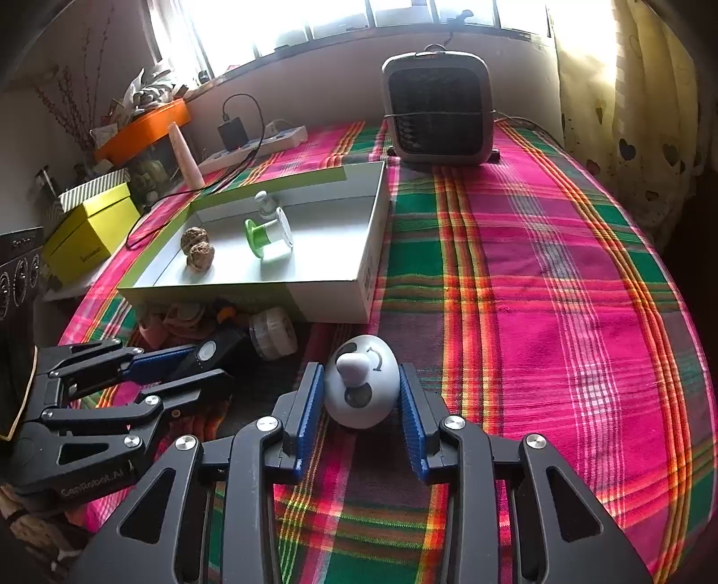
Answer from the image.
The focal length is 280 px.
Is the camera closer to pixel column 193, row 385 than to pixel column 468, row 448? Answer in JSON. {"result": false}
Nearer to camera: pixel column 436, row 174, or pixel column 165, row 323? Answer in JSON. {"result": "pixel column 165, row 323"}
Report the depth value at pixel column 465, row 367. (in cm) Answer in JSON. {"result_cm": 12.6}
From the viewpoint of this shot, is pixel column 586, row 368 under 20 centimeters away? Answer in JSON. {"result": true}
